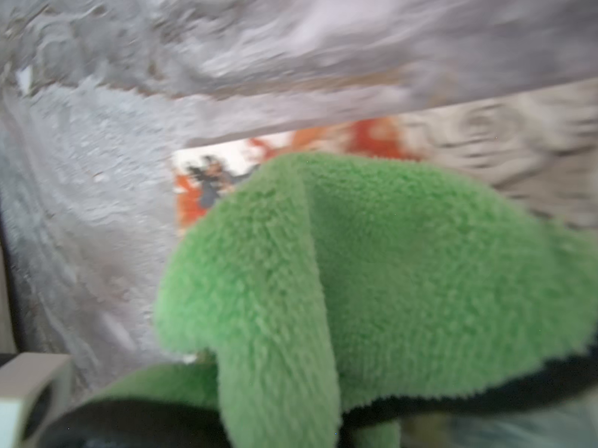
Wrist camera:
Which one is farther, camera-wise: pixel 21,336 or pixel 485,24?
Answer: pixel 21,336
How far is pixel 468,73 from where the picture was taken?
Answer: 80 mm
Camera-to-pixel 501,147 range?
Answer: 79 mm
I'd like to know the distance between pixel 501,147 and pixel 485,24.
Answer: 34 mm
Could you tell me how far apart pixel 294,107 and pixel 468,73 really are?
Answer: 56 mm
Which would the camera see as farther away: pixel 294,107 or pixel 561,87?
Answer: pixel 294,107
